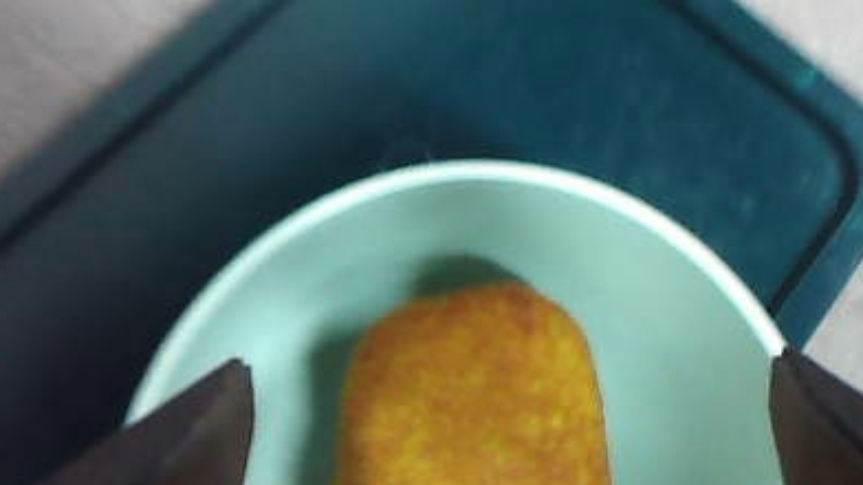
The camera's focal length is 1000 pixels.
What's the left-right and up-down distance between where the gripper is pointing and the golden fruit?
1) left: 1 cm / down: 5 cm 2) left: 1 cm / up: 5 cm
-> 1
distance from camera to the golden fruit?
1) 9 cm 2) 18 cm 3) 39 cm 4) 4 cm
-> 2
